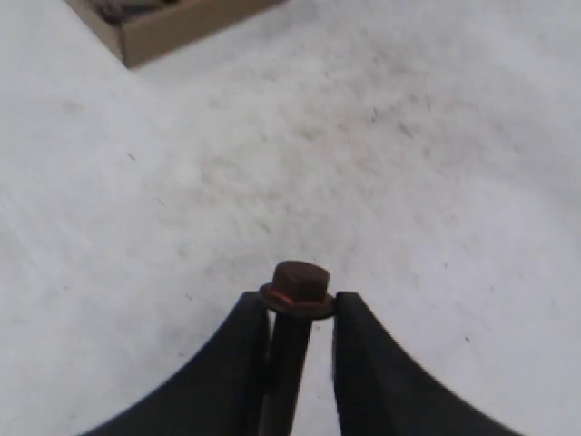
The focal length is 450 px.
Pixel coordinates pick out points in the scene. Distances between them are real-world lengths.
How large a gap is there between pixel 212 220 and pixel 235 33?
0.554ft

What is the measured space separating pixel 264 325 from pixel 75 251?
0.608 feet

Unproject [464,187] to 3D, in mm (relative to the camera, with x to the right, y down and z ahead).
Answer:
(123, -8, 320)

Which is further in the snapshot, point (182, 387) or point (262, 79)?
point (262, 79)

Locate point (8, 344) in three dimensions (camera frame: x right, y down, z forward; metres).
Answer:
(-0.139, 0.072, 0.223)

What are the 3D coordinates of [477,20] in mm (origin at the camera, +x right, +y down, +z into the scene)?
(174, -166, 422)

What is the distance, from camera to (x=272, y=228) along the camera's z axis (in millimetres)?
278

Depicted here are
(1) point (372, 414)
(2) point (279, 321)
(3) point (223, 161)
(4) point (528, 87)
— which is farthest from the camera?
(4) point (528, 87)

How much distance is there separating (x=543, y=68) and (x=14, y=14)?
434 millimetres

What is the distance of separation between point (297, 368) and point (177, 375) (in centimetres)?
4.0

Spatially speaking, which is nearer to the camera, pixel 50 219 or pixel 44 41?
pixel 50 219

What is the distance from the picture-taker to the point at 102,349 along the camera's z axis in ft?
0.75

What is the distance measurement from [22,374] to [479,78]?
380 millimetres

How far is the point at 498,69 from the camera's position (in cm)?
39.1

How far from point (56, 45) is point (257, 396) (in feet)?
1.03

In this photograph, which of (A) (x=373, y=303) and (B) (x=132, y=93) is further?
(B) (x=132, y=93)

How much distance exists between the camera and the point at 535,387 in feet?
0.85

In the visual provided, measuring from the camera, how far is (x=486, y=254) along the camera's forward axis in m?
0.29

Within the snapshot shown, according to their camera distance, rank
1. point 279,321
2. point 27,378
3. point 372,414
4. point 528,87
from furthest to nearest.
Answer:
point 528,87, point 27,378, point 279,321, point 372,414

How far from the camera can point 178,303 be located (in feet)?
0.81

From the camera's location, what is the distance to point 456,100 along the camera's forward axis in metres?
0.36

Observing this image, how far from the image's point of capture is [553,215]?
32.1 centimetres

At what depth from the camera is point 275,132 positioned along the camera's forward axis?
0.32m
